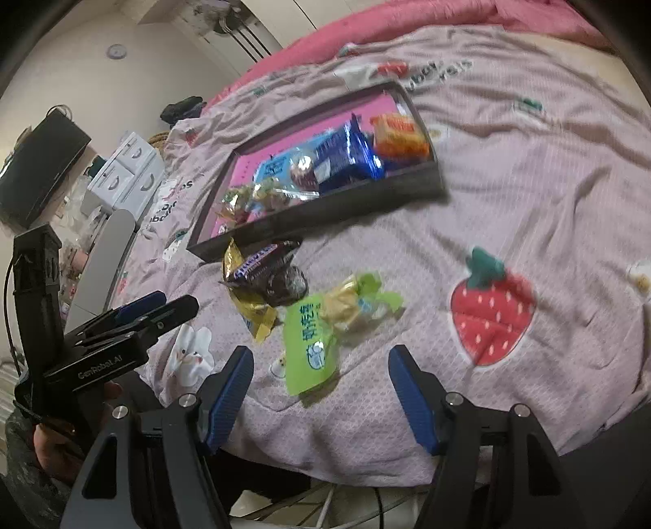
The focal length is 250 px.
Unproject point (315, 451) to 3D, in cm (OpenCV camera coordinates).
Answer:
(-0.5, 11.8, 15.0)

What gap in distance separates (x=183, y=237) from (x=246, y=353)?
39.1cm

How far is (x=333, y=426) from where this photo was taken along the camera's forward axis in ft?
0.48

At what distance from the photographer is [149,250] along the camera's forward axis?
1.494 feet

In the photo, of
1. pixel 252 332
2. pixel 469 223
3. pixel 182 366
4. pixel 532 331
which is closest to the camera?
pixel 532 331

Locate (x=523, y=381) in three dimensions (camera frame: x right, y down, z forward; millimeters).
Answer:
(109, 52, 95)

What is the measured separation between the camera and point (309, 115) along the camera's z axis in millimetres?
329

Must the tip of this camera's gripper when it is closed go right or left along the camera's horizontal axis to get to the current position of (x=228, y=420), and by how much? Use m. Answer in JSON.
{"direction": "left", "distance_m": 0.035}

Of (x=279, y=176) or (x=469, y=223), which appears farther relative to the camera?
(x=279, y=176)

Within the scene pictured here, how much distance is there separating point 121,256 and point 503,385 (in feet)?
4.94

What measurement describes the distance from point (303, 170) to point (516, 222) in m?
0.20

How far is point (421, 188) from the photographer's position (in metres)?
0.18

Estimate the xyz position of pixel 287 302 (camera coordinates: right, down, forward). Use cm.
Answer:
(-3.0, 1.5, 21.1)

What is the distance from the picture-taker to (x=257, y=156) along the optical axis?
374 mm

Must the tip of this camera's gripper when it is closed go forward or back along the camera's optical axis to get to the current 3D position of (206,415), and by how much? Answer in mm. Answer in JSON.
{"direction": "back", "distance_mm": 62}

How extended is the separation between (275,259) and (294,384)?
113mm

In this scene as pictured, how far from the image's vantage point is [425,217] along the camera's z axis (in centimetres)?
17.8

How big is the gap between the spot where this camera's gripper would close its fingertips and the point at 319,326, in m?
0.04

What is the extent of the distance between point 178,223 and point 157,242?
0.08 metres

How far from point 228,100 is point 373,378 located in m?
0.81

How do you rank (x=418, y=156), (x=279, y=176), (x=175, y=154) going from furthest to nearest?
(x=175, y=154) → (x=279, y=176) → (x=418, y=156)

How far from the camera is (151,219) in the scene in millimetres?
519

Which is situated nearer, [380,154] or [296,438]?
[296,438]

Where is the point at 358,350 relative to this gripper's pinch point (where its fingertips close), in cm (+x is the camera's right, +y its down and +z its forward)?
(2.3, 0.7, 3.0)

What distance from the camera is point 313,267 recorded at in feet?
0.71

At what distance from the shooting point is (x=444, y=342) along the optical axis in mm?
124

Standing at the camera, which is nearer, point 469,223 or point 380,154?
point 469,223
